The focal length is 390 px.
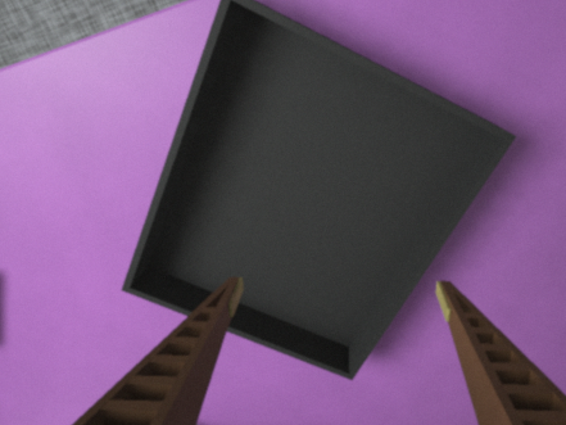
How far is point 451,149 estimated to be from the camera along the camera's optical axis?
0.25 m

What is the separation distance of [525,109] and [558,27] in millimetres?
52

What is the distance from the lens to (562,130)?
23.6 cm

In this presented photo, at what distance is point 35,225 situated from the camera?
0.33 m

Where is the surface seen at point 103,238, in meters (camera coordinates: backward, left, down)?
(-0.322, 0.136, 0.018)

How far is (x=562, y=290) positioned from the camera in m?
0.28

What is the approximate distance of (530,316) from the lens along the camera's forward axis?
29.9 cm

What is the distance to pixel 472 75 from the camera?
230mm

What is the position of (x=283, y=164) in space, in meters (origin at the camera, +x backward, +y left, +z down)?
(-0.272, -0.001, -0.034)

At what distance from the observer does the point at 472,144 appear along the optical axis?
246 mm

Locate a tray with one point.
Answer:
[306, 188]

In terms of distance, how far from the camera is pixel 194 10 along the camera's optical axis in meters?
0.24
